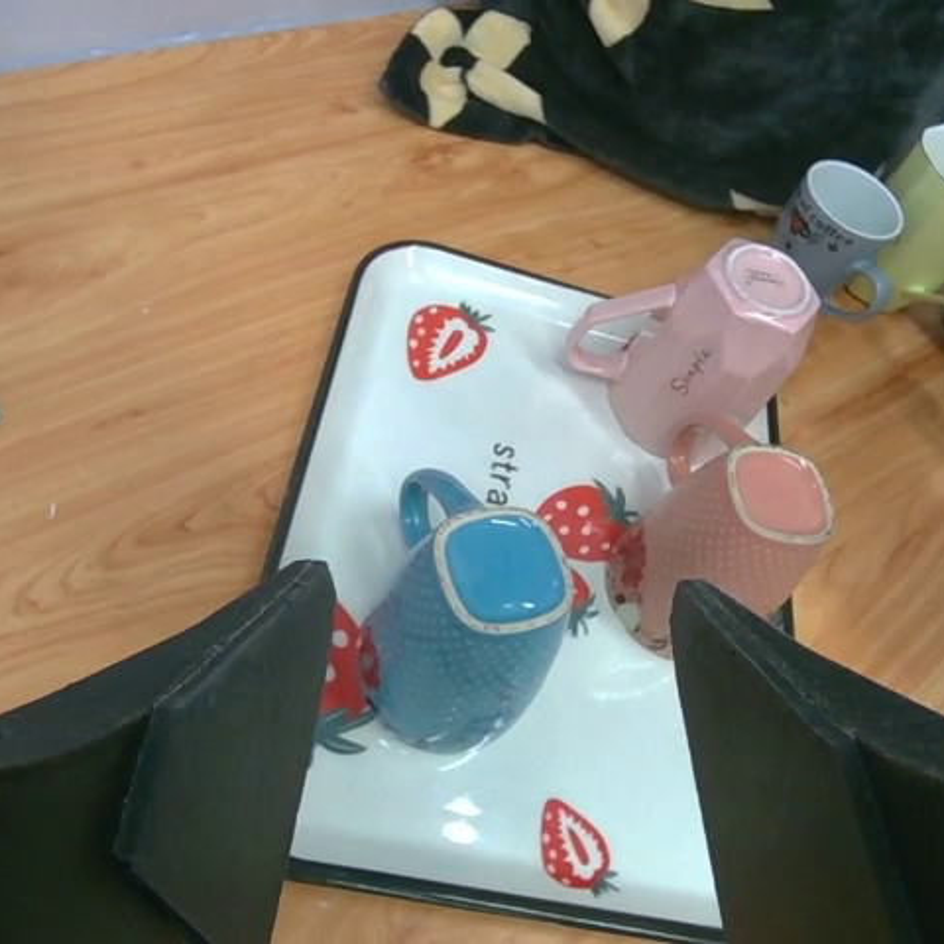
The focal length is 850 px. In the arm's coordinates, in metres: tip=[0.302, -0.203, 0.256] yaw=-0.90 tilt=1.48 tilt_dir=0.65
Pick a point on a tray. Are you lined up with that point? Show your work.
Tray: at (423, 825)
Where the gripper would land if lowered vertically: (354, 851)
Gap right in the picture ≈ 0.027 m
Gap up in the picture ≈ 0.013 m
Picture right, in the arm's axes = (cos(yaw), sin(yaw)) = (cos(-0.90), sin(-0.90)) = (0.622, -0.783)
Picture up, in the arm's axes = (-sin(yaw), cos(yaw)) = (0.783, 0.622)
Move = gap right × picture right + gap up × picture up = 0.027 × (0.622, -0.783) + 0.013 × (0.783, 0.622) = (0.027, -0.013) m
Goal = tip + move = (0.302, -0.203) + (0.027, -0.013) = (0.329, -0.216) m
Length of the move = √(0.027² + (-0.013)²) = 0.030 m
Lined up (within 0.02 m)? 0.030 ≥ 0.02, so no
